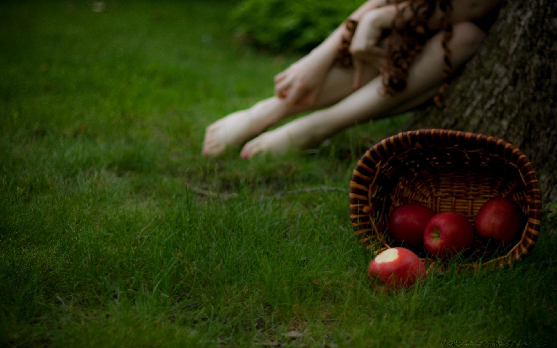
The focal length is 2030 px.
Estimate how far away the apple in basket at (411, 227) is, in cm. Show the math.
Opposite edges: (417, 203), (401, 244)
Physical size ≈ 6.8 cm
Size in the image = sqrt((417 - 401)^2 + (244 - 203)^2) = 44 px
Distance = focal length * physical size / size in the image = 2030 * 6.8 / 44 = 313.7 cm
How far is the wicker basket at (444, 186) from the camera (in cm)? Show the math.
Opposite edges: (349, 197), (541, 197)
Physical size ≈ 29.7 cm
Size in the image = 541 - 349 = 192 px
Distance = focal length * physical size / size in the image = 2030 * 29.7 / 192 = 314.0 cm
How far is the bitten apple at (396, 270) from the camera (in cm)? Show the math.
Opposite edges: (367, 270), (425, 269)
Physical size ≈ 8.7 cm
Size in the image = sqrt((425 - 367)^2 + (270 - 269)^2) = 58 px
Distance = focal length * physical size / size in the image = 2030 * 8.7 / 58 = 304.5 cm
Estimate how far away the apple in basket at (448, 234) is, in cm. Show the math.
Opposite edges: (423, 235), (473, 235)
Physical size ≈ 7.8 cm
Size in the image = 473 - 423 = 50 px
Distance = focal length * physical size / size in the image = 2030 * 7.8 / 50 = 316.7 cm
